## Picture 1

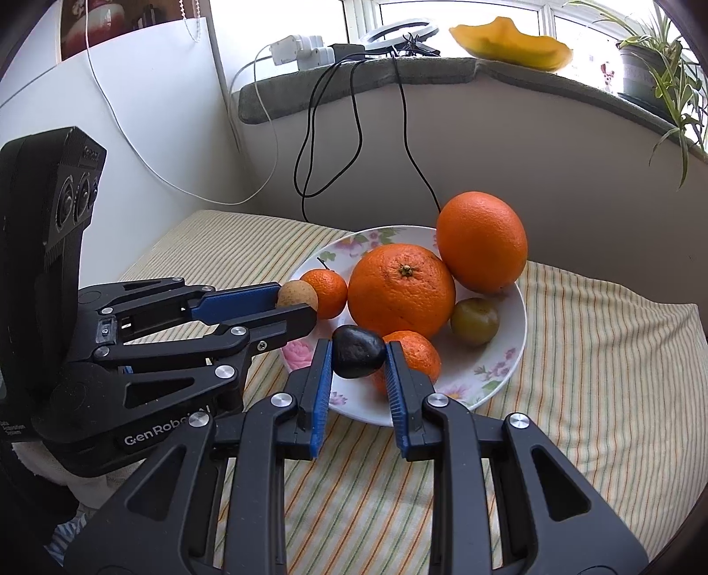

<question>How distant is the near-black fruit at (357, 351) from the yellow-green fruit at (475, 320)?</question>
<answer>Roughly 8.6 cm</answer>
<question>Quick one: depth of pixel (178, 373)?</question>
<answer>Roughly 7.5 cm</answer>
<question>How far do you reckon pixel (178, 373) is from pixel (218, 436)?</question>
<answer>Roughly 2.7 cm</answer>
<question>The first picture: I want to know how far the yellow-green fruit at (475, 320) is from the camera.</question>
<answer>Roughly 15.7 cm</answer>
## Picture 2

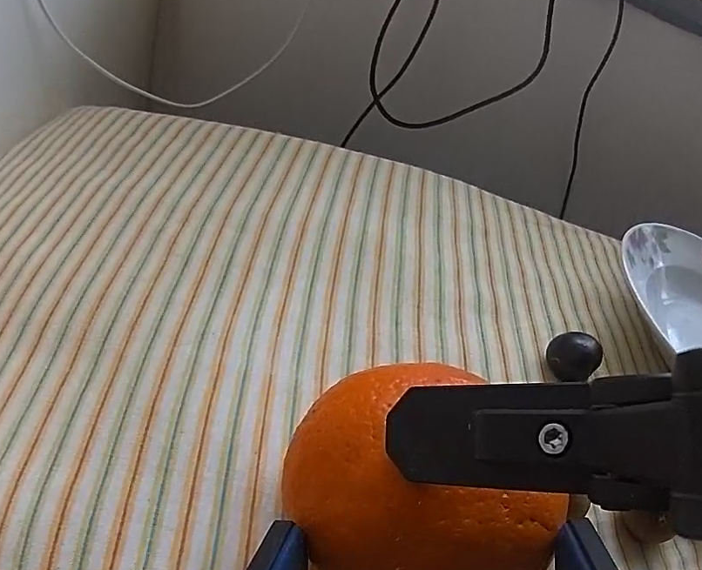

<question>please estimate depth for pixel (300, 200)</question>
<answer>Roughly 27.2 cm</answer>
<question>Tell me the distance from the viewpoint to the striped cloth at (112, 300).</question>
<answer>Roughly 19.6 cm</answer>
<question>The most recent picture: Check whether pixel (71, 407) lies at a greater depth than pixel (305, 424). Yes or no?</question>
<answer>Yes</answer>
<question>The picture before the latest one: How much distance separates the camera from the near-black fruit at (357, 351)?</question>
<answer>Roughly 11.1 cm</answer>
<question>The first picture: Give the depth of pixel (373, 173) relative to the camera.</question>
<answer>Roughly 40.1 cm</answer>
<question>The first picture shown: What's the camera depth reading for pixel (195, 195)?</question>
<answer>Roughly 42.8 cm</answer>
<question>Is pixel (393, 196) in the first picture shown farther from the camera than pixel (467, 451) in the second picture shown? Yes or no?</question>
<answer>Yes</answer>
